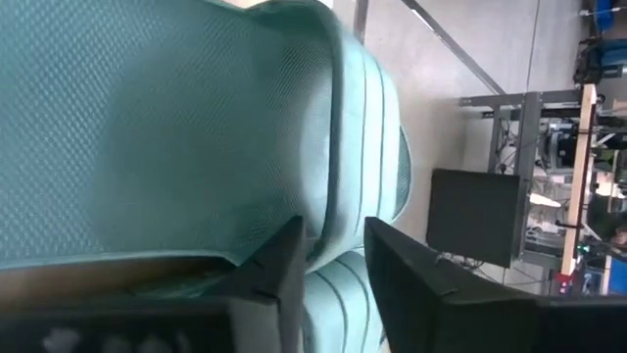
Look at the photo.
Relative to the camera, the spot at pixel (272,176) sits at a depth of 0.5 feet.
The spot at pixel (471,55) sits 8.5 feet from the camera.
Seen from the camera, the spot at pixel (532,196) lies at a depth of 7.5 feet.
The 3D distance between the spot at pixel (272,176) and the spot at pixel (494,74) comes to 11.4 feet.
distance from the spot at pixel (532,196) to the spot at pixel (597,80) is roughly 15.9 feet
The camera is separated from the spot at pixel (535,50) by 12.4 feet.
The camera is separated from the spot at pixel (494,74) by 9.8 feet.
